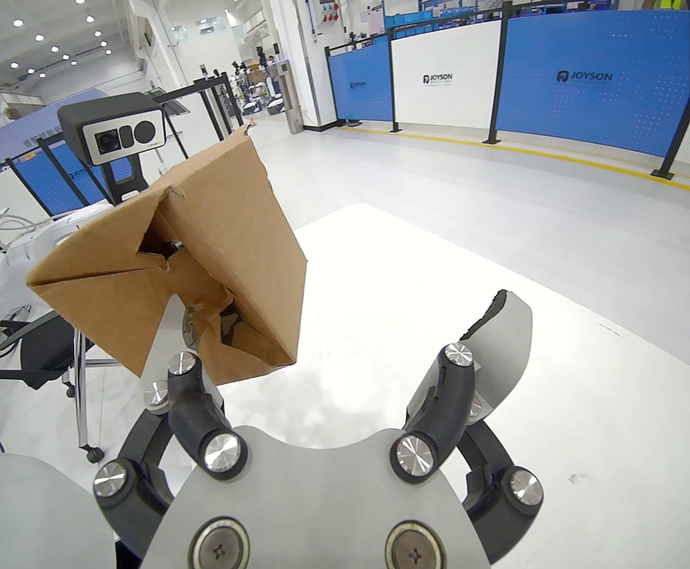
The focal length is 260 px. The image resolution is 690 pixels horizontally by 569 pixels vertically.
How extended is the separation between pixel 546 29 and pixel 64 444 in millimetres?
3982

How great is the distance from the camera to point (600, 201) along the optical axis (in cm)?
150.3

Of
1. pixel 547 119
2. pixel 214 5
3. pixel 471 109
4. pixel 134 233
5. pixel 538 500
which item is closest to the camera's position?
pixel 538 500

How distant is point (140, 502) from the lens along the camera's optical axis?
63 mm

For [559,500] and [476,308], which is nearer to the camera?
[559,500]

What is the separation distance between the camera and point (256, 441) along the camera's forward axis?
6.3cm

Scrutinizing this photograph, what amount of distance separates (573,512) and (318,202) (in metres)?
2.353

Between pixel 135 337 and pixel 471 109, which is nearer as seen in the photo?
pixel 135 337

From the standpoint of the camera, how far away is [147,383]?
0.284ft

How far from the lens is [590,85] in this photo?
1669 millimetres

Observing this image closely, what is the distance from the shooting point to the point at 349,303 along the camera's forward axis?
0.488m

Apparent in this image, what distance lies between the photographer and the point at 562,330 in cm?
35.1

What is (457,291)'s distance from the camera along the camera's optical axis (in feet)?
1.473

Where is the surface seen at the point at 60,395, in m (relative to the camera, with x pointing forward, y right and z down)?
(1.335, -1.431, 0.599)

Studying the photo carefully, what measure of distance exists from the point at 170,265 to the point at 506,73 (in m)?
3.178

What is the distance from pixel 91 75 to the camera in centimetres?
405.0

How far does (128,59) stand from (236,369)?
6600 mm

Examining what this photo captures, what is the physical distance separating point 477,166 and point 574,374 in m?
2.442

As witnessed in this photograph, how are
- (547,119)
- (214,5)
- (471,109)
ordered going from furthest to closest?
(214,5) > (471,109) > (547,119)

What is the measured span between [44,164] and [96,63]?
3.456 m

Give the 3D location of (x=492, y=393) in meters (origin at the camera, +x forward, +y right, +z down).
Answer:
(0.082, 0.053, 0.036)

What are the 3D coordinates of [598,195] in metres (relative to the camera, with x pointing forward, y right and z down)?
(1.549, 1.788, -0.586)

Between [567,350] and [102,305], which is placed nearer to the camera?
[102,305]
